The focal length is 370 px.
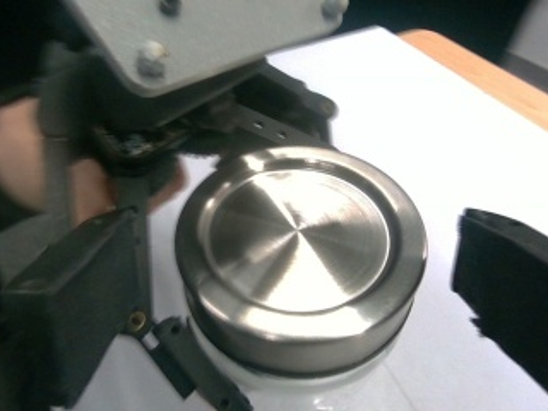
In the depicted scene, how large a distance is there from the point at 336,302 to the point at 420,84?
17.30 inches

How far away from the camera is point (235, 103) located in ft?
0.429

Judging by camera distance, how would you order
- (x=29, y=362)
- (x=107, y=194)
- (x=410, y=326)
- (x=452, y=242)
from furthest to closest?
(x=452, y=242)
(x=410, y=326)
(x=107, y=194)
(x=29, y=362)

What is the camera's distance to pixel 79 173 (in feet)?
0.391

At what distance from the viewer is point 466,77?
1.641ft

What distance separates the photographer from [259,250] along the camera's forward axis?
10.3cm

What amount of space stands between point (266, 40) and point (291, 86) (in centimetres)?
6.4

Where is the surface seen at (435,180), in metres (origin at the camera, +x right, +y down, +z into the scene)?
(0.152, -0.024, 0.356)

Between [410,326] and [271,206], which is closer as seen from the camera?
[271,206]

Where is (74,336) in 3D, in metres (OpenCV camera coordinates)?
(-0.034, 0.022, 0.061)

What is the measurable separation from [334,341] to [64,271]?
60 mm

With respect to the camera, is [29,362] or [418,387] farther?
[418,387]

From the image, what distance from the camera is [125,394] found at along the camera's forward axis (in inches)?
9.07

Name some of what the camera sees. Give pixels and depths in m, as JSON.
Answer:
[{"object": "lid", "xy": [302, 249], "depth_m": 0.104}]

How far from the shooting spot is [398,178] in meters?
0.357

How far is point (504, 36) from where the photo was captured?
152.1 centimetres

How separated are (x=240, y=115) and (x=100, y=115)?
4.7 centimetres

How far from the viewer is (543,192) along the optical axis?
0.347 m
